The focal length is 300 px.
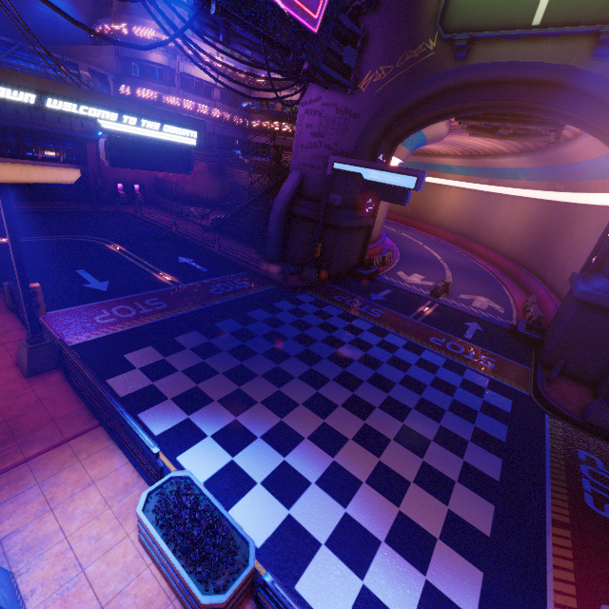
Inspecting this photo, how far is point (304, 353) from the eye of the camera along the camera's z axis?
39.9ft

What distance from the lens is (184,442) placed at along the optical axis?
7.64m

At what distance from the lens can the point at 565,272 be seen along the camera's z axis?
22281mm

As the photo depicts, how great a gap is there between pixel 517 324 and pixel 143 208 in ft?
106

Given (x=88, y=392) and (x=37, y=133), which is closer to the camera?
(x=88, y=392)

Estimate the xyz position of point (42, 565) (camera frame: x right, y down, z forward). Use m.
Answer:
(-4.25, 4.23, 4.93)

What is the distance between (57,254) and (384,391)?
18325 millimetres

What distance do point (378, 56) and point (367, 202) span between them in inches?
318

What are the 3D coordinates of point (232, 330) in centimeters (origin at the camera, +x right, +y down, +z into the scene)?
(-301, 110, 1276)

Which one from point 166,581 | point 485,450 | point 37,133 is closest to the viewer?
point 166,581

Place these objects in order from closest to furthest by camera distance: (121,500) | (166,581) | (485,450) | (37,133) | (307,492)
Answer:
(166,581) < (121,500) < (307,492) < (485,450) < (37,133)

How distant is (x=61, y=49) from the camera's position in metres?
25.9

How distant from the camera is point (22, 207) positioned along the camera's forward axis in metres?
22.7

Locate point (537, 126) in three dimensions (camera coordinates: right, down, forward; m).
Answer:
(13.05, -10.01, 17.08)

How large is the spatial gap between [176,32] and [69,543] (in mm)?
13127

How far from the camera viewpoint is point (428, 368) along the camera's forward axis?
12.8 m

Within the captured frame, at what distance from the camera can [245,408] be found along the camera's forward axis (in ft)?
29.5

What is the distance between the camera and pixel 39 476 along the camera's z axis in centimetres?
614

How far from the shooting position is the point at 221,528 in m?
5.02

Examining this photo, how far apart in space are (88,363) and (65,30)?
3791cm

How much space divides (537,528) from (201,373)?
982 centimetres

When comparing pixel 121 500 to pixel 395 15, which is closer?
pixel 121 500
